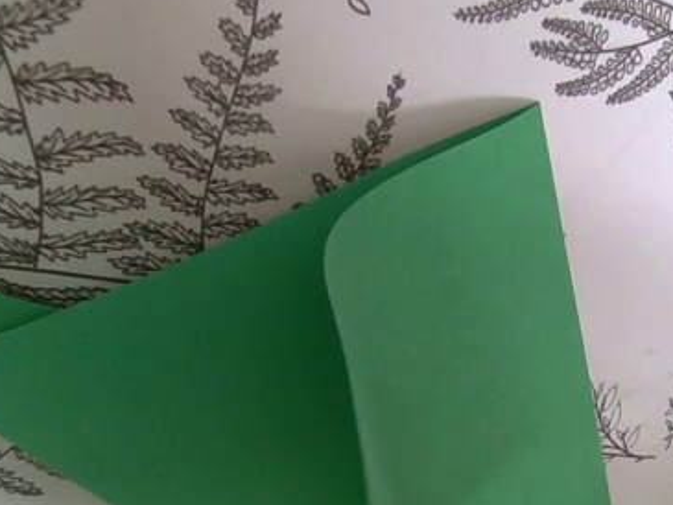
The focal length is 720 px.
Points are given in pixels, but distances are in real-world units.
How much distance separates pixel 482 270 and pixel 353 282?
20 mm

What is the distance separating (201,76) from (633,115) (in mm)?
64

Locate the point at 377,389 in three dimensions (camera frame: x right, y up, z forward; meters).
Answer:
(0.006, -0.020, 0.103)

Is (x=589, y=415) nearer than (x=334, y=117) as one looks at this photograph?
No

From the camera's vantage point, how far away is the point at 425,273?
10.1 cm

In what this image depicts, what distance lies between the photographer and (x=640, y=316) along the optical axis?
0.121 m

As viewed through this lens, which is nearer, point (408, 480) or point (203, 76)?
point (203, 76)

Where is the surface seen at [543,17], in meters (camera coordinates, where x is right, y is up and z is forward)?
(0.028, 0.031, 0.097)

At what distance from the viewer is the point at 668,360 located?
0.416 feet

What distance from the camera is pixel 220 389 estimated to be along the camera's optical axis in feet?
0.312

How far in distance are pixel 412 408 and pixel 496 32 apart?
54mm

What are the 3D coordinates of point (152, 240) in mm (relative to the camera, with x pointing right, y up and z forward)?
(-22, 1, 89)

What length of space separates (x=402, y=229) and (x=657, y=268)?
1.98 inches

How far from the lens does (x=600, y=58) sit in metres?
0.102

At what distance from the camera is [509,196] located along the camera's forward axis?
102 mm

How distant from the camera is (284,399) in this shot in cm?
9.9

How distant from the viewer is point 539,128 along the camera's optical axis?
10.1 centimetres

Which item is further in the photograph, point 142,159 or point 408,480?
point 408,480

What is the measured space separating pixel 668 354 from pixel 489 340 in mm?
42

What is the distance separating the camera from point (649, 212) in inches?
4.48

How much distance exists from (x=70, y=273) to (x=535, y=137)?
6.4 cm
